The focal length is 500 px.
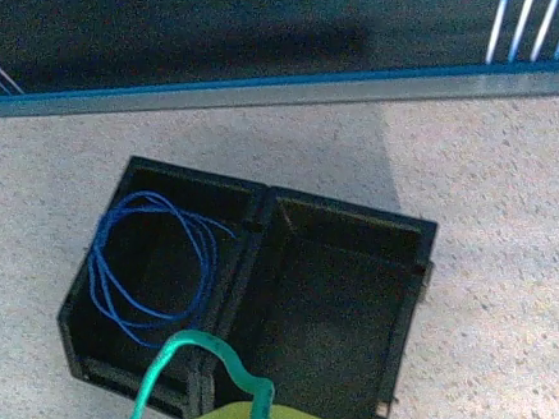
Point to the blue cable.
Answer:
[151,267]

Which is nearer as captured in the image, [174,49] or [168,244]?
[168,244]

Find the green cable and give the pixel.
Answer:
(157, 368)

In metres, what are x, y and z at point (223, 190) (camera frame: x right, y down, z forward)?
(-0.043, -0.014, 0.378)

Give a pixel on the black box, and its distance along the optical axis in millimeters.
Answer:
[335, 303], 396 millimeters

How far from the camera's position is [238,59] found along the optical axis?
1.639 feet

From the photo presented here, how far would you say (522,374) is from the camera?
1.160 ft

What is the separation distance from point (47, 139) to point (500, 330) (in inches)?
18.57

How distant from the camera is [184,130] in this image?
49.9cm

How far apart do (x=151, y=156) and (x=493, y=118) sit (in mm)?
313

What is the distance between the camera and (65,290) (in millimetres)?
453

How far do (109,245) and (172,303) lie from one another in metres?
0.080

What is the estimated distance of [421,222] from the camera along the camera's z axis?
0.334m

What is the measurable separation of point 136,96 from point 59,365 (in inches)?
11.21

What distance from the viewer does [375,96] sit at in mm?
475

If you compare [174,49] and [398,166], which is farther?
[174,49]

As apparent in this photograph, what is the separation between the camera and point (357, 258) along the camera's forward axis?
15.93 inches

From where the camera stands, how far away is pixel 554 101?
1.425 ft

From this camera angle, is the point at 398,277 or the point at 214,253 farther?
the point at 214,253

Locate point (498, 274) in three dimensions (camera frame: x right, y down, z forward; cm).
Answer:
(16.6, 5.0, 38.5)
